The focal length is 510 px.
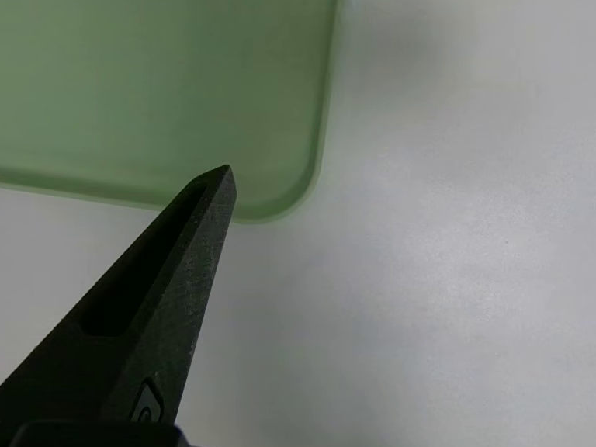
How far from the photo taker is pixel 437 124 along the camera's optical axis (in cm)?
24.4

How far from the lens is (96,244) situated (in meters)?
0.284

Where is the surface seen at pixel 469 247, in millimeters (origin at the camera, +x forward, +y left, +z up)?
(257, -91, -13)

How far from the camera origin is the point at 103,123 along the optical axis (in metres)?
0.266

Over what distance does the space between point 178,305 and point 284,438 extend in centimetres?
23.7

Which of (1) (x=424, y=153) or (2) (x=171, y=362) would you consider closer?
(2) (x=171, y=362)

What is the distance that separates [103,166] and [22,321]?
0.100 metres

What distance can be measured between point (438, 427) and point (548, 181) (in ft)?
0.504

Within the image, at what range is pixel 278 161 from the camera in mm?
259

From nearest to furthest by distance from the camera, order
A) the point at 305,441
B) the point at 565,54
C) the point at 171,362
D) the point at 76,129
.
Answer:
1. the point at 171,362
2. the point at 565,54
3. the point at 76,129
4. the point at 305,441

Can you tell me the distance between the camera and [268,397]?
0.295 meters

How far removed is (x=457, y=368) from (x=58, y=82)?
10.00 inches

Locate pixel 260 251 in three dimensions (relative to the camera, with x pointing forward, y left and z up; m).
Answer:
(0.273, 0.019, -0.015)

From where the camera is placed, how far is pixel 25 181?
0.279 meters

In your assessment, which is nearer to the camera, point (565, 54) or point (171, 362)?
point (171, 362)

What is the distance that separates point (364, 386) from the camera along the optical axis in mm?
285

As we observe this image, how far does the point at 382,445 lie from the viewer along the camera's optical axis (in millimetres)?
293
